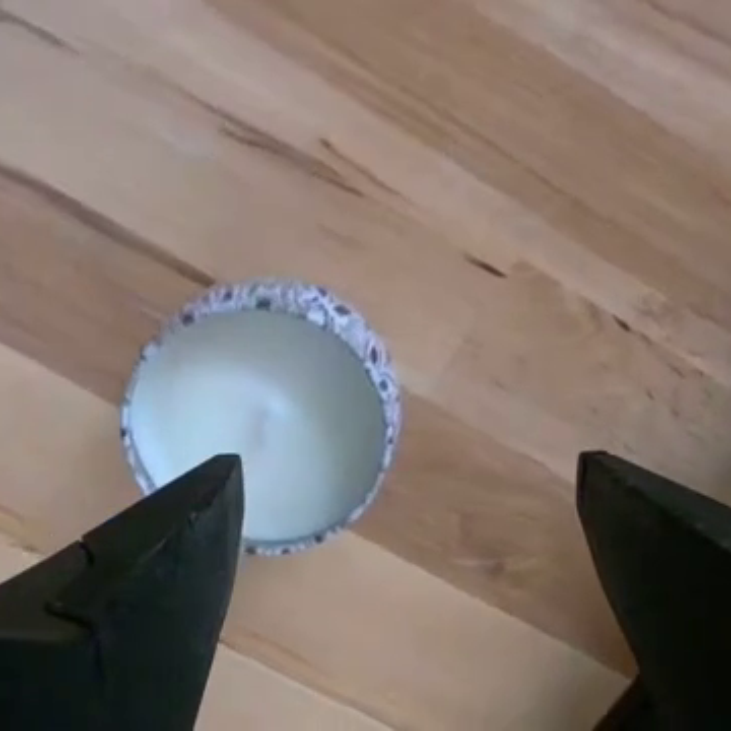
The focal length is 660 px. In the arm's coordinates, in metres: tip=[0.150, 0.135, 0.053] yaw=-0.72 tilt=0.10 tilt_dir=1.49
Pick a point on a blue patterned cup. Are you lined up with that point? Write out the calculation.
Blue patterned cup: at (262, 382)
Where the gripper would land: (416, 362)
Offset right in the picture ≈ -0.034 m
Offset up in the picture ≈ 0.004 m
Picture right, in the arm's axes = (cos(yaw), sin(yaw)) = (cos(-0.72), sin(-0.72)) = (0.752, -0.659)
Picture up, in the arm's axes = (-sin(yaw), cos(yaw)) = (0.659, 0.752)
Move = offset right * picture right + offset up * picture up = -0.034 * (0.752, -0.659) + 0.004 * (0.659, 0.752) = (-0.023, 0.025) m
Goal = tip + move = (0.150, 0.135) + (-0.023, 0.025) = (0.127, 0.160) m
Length of the move = sqrt((-0.023)^2 + 0.025^2) = 0.034 m
Lined up (within 0.02 m)? 0.034 >= 0.02, so no
